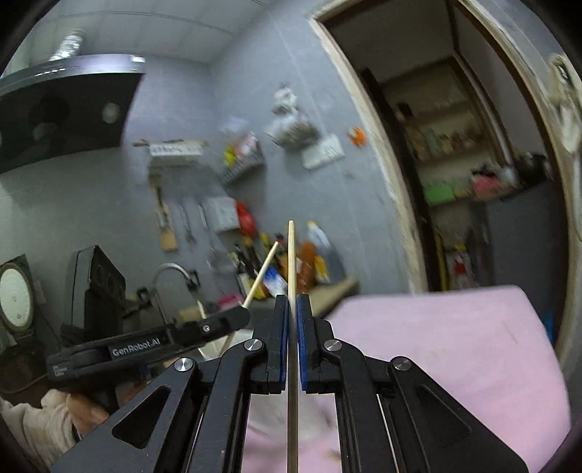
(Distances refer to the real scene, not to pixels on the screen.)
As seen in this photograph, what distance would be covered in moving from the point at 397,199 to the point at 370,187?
10.7 cm

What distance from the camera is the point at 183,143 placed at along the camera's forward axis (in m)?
0.841

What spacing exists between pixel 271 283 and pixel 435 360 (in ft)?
2.274

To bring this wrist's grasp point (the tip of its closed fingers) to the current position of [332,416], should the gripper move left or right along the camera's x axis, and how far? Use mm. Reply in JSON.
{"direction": "right", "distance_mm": 55}

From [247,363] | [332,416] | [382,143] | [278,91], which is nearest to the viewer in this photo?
[247,363]

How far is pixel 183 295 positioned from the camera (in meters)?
0.862

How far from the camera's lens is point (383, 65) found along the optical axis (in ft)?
4.683

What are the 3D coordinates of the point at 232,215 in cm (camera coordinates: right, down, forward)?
(-26.9, -12.9, 103.9)

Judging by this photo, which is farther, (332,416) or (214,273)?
(214,273)

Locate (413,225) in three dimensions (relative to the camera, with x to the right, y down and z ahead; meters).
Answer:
(0.440, -0.061, 0.700)

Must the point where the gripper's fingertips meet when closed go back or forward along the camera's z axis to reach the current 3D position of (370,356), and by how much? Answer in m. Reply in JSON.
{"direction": "forward", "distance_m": 0.200}

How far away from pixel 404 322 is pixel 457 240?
1610mm

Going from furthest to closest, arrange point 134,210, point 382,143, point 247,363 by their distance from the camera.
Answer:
point 134,210
point 382,143
point 247,363

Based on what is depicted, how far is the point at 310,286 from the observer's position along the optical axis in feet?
2.729

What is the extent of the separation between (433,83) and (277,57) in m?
1.547

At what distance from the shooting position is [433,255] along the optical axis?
1289 millimetres

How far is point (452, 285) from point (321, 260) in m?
1.314

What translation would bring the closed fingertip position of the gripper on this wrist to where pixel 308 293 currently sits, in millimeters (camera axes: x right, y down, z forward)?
(74, 153, 698)

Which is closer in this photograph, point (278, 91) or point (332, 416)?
point (332, 416)

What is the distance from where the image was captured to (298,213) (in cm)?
96.6

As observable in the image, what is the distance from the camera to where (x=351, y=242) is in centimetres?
83.3

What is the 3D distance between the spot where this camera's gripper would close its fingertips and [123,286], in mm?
186

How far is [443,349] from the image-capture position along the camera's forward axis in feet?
0.848

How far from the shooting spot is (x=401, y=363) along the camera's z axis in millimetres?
66

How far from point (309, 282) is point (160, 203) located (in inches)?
27.78

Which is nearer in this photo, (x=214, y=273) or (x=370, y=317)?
(x=370, y=317)

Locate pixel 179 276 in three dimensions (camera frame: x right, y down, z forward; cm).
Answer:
(-46.6, 14.2, 86.9)
